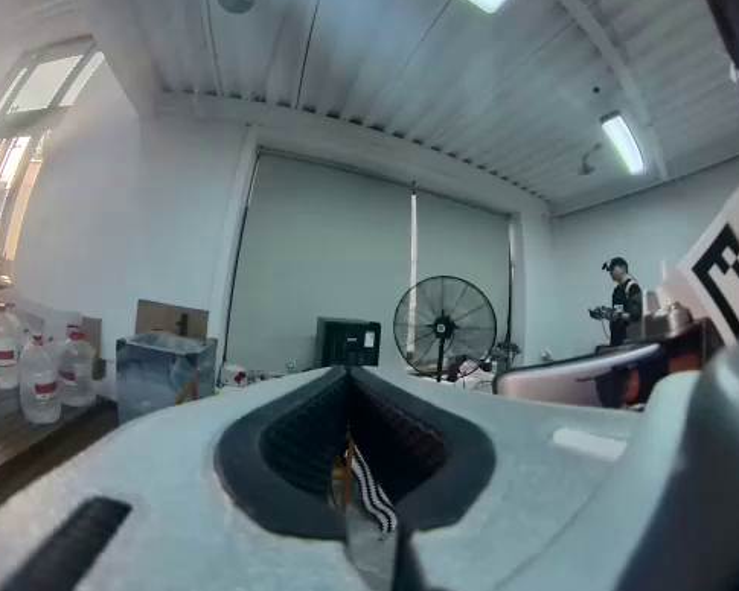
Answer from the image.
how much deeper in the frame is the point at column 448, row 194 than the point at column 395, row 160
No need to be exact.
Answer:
0.5 m
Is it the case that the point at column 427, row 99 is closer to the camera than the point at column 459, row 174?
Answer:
yes
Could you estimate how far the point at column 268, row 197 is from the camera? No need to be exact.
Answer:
1.9 m
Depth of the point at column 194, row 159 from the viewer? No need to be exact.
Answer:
1.5 m
